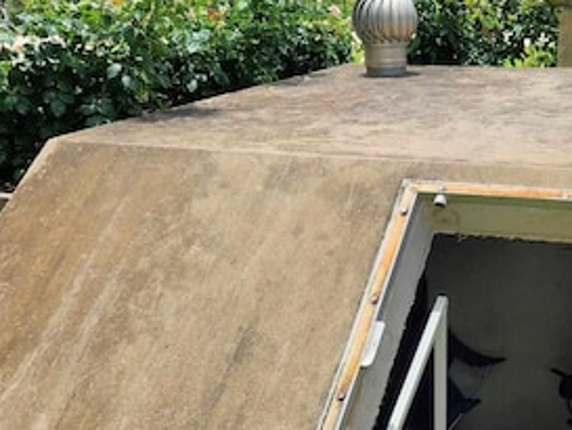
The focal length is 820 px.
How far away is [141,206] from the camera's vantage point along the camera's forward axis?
3977 millimetres

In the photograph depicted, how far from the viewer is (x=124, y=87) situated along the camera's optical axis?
18.0 ft

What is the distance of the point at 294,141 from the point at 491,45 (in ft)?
19.2

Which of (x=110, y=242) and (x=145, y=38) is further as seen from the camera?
(x=145, y=38)

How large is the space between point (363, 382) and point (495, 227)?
3.25ft

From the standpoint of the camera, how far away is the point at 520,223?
11.2 feet

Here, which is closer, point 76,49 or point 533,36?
point 76,49

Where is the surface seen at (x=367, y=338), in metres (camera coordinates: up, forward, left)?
(-0.47, 3.06, -0.31)

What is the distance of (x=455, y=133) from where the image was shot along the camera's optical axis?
15.0 ft

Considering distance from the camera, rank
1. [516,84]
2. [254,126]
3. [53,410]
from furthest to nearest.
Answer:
[516,84] → [254,126] → [53,410]

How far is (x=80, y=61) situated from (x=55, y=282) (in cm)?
209

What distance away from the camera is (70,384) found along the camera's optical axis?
336cm

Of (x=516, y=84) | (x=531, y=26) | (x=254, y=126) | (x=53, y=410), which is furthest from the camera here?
(x=531, y=26)

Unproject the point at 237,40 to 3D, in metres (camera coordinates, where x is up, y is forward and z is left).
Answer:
(1.43, 7.09, 0.36)

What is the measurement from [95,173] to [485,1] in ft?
20.7

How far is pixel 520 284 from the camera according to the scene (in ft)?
18.2

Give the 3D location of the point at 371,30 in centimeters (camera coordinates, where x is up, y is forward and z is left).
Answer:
(163, 738, -78)

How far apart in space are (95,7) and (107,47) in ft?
0.83

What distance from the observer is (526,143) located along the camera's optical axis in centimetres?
425

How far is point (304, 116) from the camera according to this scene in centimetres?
535

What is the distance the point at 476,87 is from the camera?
667 centimetres

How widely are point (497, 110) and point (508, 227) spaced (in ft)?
7.21
